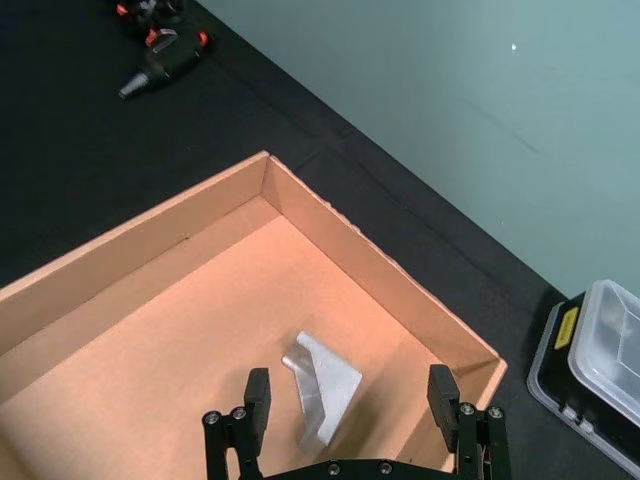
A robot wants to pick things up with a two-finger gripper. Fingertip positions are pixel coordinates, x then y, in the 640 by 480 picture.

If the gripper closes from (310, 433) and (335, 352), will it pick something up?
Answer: No

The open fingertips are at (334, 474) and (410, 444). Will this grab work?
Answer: No

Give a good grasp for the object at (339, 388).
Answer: [[282, 398], [361, 383]]

